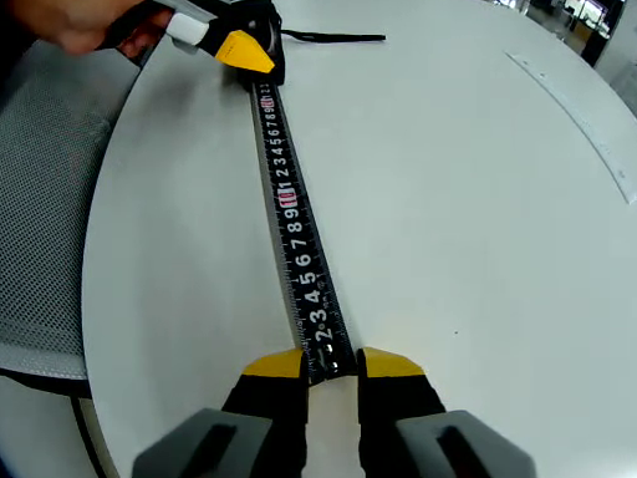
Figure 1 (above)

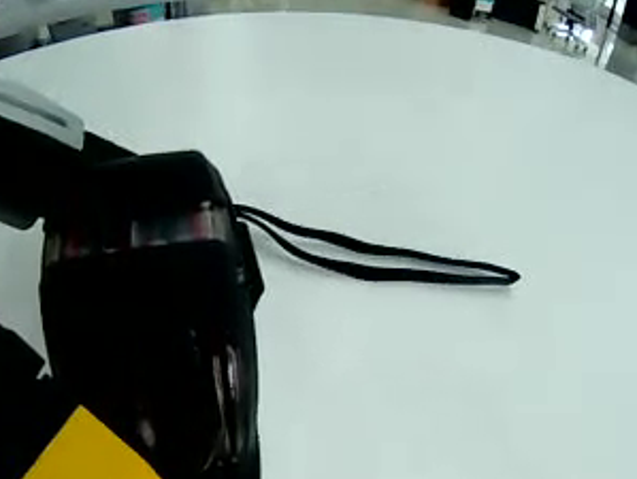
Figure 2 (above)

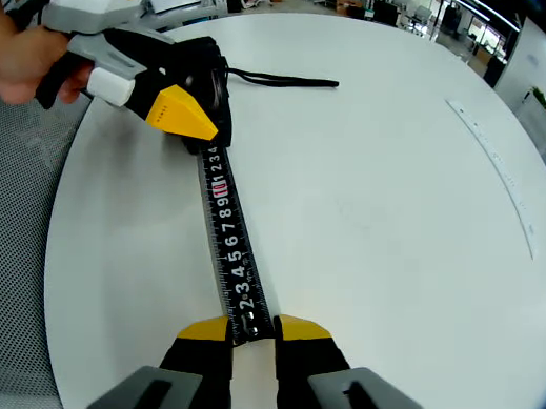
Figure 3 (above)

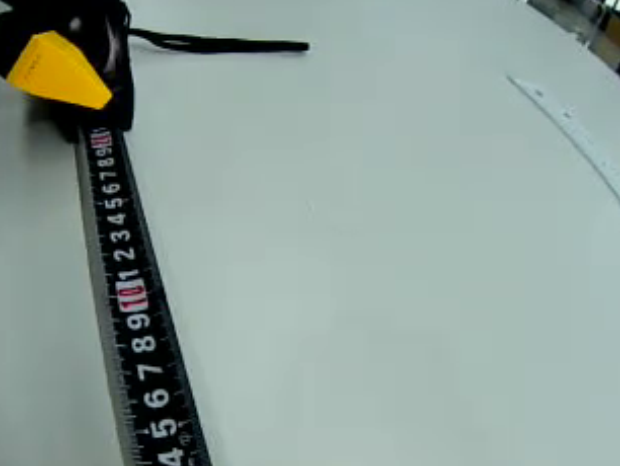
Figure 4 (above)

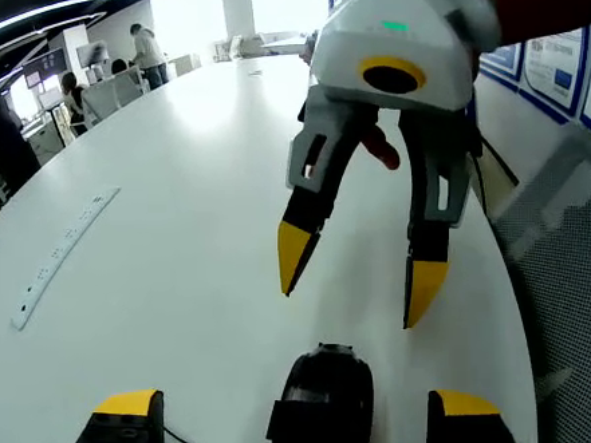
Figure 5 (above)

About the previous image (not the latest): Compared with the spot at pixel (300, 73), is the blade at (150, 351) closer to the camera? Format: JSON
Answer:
{"answer": true}
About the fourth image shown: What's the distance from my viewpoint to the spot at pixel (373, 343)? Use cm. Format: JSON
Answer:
{"answer_cm": 16.1}
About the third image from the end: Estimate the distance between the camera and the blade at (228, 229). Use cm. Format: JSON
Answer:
{"answer_cm": 13.6}
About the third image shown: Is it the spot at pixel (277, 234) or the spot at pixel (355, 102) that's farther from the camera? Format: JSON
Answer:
{"answer": "spot at pixel (355, 102)"}
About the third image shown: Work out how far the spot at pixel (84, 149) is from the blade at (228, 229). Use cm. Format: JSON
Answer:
{"answer_cm": 21.8}
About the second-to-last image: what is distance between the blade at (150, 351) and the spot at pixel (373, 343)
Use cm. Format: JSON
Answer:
{"answer_cm": 8.4}
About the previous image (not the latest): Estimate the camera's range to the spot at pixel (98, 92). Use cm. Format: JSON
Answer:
{"answer_cm": 17.5}
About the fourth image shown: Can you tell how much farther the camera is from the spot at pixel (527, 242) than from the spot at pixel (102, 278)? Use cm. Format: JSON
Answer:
{"answer_cm": 7.3}
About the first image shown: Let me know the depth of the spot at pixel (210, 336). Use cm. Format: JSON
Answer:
{"answer_cm": 13.4}
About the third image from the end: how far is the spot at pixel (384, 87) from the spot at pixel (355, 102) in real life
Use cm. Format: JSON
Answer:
{"answer_cm": 8.1}
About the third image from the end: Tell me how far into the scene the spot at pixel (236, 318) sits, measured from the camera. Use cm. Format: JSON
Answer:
{"answer_cm": 10.7}
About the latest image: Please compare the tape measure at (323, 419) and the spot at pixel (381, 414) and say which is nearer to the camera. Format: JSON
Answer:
{"answer": "tape measure at (323, 419)"}
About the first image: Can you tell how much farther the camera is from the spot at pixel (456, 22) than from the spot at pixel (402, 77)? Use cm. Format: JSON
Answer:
{"answer_cm": 8.7}
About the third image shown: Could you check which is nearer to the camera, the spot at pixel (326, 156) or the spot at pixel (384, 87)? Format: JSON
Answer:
{"answer": "spot at pixel (326, 156)"}
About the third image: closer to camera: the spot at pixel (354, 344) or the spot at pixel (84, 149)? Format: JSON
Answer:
{"answer": "spot at pixel (354, 344)"}
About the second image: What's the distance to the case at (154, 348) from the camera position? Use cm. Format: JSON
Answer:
{"answer_cm": 7.9}
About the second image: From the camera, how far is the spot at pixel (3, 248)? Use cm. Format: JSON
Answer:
{"answer_cm": 18.2}
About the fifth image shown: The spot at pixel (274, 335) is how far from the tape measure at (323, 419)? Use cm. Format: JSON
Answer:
{"answer_cm": 12.3}
